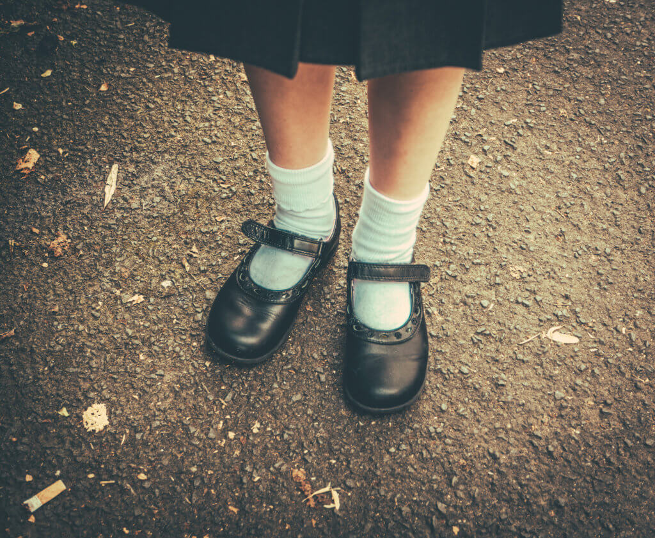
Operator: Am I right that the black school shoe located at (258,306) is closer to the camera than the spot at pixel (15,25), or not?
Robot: yes
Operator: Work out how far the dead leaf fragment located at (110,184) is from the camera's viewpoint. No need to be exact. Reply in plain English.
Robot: Relative to the camera, the dead leaf fragment located at (110,184) sits at a depth of 0.55 m.
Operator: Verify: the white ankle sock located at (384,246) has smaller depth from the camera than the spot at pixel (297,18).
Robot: no
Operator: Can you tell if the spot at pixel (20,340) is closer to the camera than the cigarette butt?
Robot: no
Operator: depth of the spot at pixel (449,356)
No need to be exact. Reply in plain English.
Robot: The z-distance from the camera to the spot at pixel (449,356) is 0.47 m.
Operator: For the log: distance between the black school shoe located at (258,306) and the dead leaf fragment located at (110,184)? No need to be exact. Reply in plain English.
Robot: The distance of the black school shoe located at (258,306) from the dead leaf fragment located at (110,184) is about 0.25 m.
